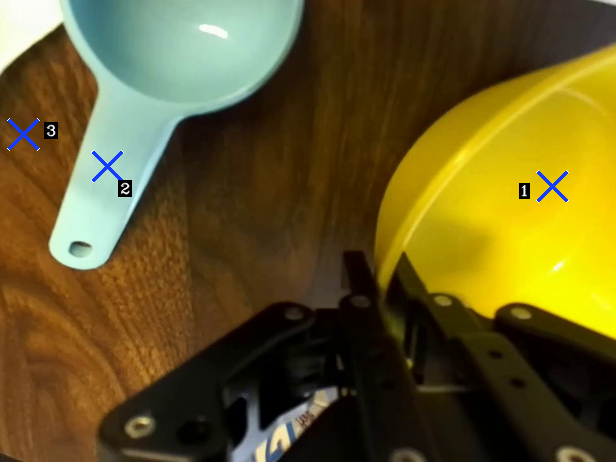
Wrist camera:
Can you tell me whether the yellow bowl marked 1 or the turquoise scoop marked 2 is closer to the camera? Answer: The turquoise scoop
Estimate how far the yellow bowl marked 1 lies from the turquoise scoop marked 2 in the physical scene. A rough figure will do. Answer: Around 184 mm
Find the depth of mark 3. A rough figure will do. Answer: Around 157 mm
